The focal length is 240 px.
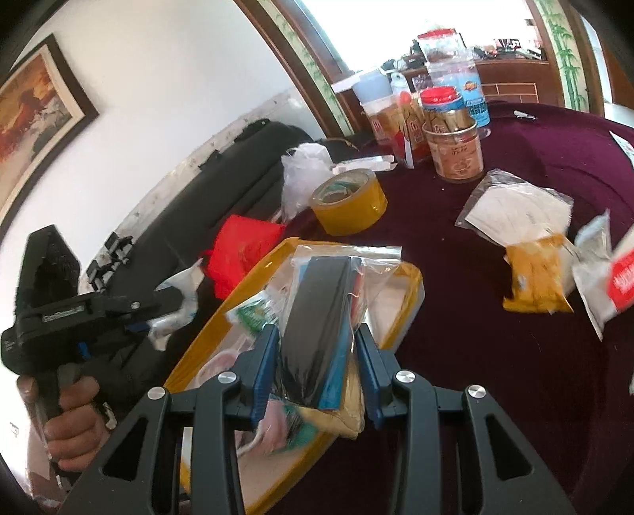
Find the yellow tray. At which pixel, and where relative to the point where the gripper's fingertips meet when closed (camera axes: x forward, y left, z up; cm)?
[412,293], offset (5.5, -7.6, 1.5)

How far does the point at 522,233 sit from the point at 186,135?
1467mm

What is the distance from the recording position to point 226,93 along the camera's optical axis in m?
1.130

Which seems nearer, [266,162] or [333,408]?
[333,408]

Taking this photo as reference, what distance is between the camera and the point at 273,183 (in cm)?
120.9

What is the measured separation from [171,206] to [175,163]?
27.3cm

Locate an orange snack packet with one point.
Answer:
[535,273]

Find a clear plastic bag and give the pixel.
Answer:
(321, 317)

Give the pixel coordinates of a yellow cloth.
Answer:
[350, 408]

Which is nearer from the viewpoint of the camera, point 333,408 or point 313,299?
point 333,408

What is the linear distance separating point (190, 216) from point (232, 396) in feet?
3.775

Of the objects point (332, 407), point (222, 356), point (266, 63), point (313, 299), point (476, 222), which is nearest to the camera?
point (332, 407)

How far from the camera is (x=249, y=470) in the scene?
149mm

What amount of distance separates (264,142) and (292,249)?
1143mm

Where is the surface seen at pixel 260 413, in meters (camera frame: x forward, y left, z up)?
(0.070, 0.019, -0.050)

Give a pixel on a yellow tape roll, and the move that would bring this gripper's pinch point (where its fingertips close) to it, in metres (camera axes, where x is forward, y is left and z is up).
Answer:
(348, 206), offset (0.176, -0.041, 0.114)

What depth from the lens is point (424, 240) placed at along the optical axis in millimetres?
258

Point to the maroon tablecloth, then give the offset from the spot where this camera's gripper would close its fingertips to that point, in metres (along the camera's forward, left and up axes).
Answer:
[515, 356], offset (0.003, -0.153, -0.034)

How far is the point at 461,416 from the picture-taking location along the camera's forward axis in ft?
0.192

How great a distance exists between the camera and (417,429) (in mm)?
51

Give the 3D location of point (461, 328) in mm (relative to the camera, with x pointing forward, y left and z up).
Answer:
(174, -123, -52)

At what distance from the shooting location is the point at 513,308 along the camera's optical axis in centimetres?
14.8

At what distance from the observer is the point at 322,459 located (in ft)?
0.495
